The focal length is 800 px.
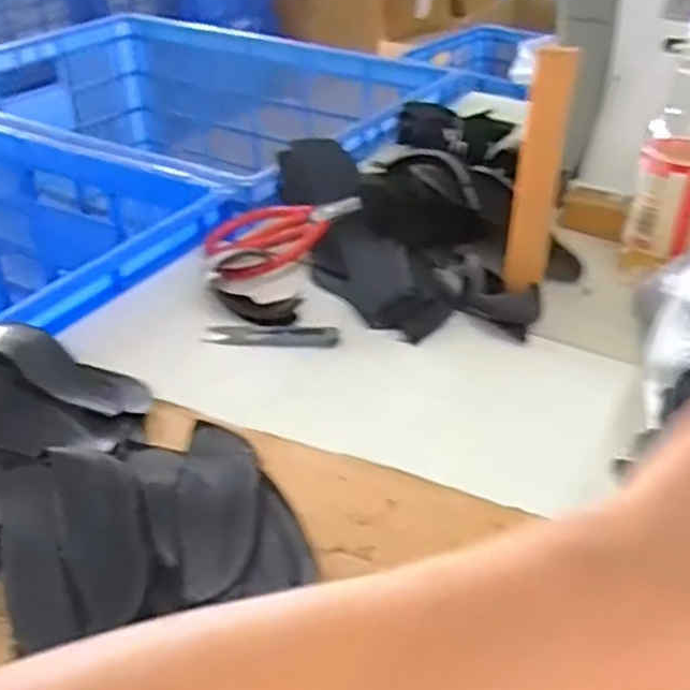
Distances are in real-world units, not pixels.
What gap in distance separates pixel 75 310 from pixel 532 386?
36.9cm

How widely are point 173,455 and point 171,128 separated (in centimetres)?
117.8

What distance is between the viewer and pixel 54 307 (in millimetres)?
640

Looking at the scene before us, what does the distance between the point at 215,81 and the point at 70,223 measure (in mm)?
499

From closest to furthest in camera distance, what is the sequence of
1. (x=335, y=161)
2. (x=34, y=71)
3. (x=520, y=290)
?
(x=520, y=290) < (x=335, y=161) < (x=34, y=71)

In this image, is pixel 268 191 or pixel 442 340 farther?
pixel 268 191

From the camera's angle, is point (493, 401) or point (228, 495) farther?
point (493, 401)

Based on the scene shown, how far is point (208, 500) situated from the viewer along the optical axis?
459 mm

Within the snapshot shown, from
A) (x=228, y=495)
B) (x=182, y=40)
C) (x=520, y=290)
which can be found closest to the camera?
(x=228, y=495)

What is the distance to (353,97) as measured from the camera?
1235 millimetres

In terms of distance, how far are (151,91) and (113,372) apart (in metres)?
1.05

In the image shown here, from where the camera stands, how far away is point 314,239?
0.70m

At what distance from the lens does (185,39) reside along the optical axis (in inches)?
57.62

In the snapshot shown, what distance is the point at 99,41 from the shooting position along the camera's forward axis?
1.37 metres

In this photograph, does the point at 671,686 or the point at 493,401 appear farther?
the point at 493,401

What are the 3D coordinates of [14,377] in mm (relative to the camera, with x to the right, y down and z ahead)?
(-219, 21, 535)

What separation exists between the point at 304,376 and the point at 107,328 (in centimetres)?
16.7

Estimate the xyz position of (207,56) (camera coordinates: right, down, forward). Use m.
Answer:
(-0.254, -0.535, 1.501)

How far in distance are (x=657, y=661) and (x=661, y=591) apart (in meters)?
0.02

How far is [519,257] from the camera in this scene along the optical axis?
0.64 metres

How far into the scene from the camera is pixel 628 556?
0.19 metres

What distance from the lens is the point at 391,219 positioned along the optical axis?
69.2 centimetres

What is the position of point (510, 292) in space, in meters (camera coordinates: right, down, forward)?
(0.131, -0.042, 0.637)
